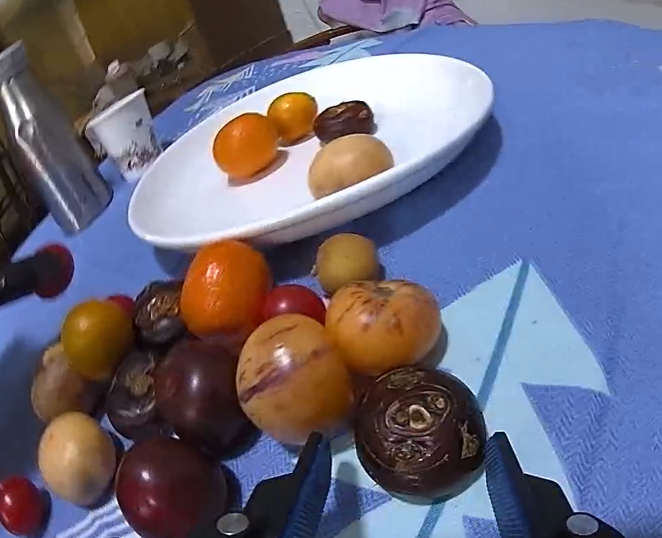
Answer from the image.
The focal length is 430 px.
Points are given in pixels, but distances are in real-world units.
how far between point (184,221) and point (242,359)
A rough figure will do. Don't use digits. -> Seventeen centimetres.
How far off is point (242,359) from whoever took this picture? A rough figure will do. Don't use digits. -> Thirteen centimetres.
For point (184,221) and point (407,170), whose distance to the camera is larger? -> Point (184,221).
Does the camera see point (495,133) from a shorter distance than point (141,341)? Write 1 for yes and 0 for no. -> 0
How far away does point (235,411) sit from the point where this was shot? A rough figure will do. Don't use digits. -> Fourteen centimetres.
